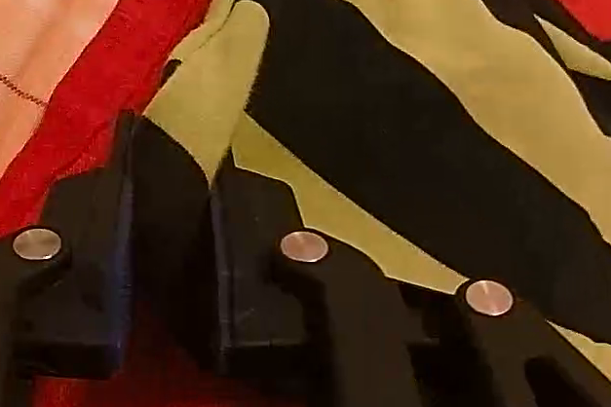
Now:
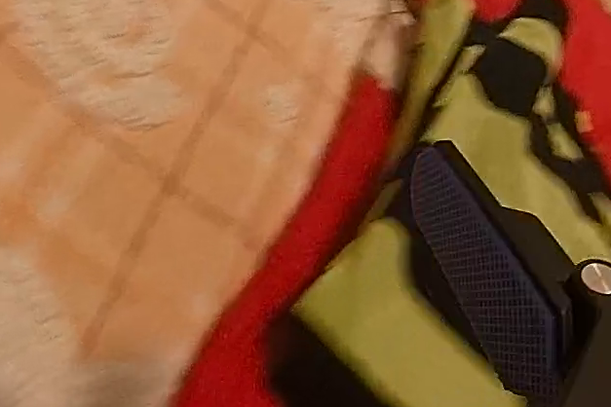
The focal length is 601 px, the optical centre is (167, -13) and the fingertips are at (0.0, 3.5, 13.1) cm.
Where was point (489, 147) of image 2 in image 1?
out of view
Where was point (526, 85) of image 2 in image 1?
out of view
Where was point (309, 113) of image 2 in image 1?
out of view
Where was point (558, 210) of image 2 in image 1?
[470, 26]
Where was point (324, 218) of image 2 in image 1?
[132, 65]
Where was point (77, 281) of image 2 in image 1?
out of view
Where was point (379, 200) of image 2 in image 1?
[197, 31]
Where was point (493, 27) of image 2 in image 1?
out of view
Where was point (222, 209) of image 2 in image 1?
out of view
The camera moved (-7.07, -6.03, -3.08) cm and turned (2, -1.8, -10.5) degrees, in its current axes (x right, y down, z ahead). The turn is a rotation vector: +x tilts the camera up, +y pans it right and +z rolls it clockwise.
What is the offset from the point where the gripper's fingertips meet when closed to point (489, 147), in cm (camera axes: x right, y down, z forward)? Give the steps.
Same point in image 1: out of view, so can't triangulate
Estimated depth ≈ 20.3 cm
Right of the camera ≈ 12.5 cm
Down from the camera ≈ 6.2 cm
From the fingertips = (right, down, depth) - fingertips = (12.5, 6.2, 20.3) - (0.0, 3.5, 13.1) = (12.5, 2.7, 7.2) cm
Between the fingers? no
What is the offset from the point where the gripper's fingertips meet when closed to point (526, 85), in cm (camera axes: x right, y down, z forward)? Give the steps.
Same point in image 1: out of view, so can't triangulate
Estimated depth ≈ 22.6 cm
Right of the camera ≈ 15.7 cm
Down from the camera ≈ 4.3 cm
From the fingertips = (right, down, depth) - fingertips = (15.7, 4.3, 22.6) - (0.0, 3.5, 13.1) = (15.7, 0.8, 9.5) cm
Between the fingers? no
